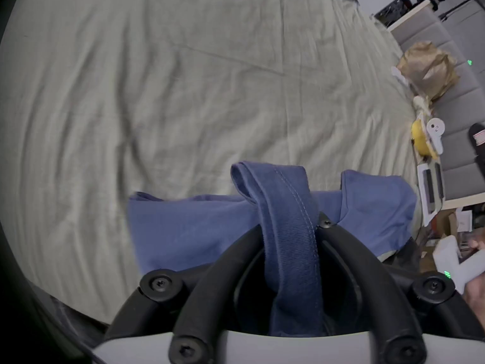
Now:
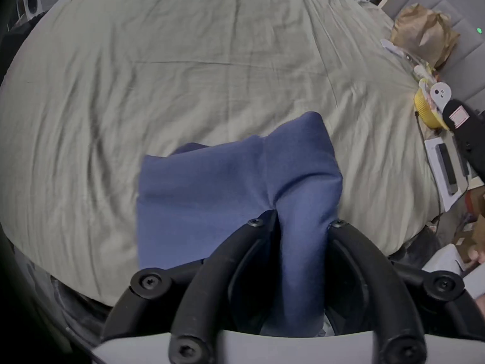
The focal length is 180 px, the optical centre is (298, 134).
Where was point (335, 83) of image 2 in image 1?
[361, 108]
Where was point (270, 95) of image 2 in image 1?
[318, 114]
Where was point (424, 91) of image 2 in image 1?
[422, 123]
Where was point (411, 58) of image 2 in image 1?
[413, 89]
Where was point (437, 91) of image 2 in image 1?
[433, 126]
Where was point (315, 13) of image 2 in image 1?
[344, 31]
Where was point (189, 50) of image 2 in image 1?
[242, 48]
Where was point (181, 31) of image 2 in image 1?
[230, 22]
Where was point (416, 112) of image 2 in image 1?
[412, 140]
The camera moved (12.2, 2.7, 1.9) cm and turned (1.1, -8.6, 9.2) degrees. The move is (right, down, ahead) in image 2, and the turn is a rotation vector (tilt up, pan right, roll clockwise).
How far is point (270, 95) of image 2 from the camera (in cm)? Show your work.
In image 1: (318, 114)
Lens distortion: small
With the camera's turn undone = (318, 114) rotated by (-1.1, 8.6, -9.2) degrees = (343, 112)
Disparity in x = 343 - 270 = 73 px
Pixels from centre = 343 - 298 = 45 px
Depth = (focal length * move right - pixels from centre * move ahead) / disparity = (180 * 12.2 - 45 * 1.9) / 73 = (2196 - 85.5) / 73 = 2110.5 / 73 = 28.9 cm
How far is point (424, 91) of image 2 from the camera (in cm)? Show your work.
In image 1: (422, 123)
Lens distortion: too large to triangulate
Depth: about 45.0 cm
